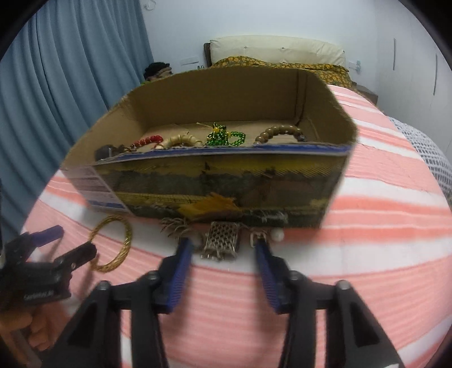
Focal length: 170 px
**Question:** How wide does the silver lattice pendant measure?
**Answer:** 2.6 cm

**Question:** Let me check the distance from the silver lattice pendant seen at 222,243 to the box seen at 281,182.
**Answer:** 6.8 cm

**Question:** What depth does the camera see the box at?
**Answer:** 9.9 cm

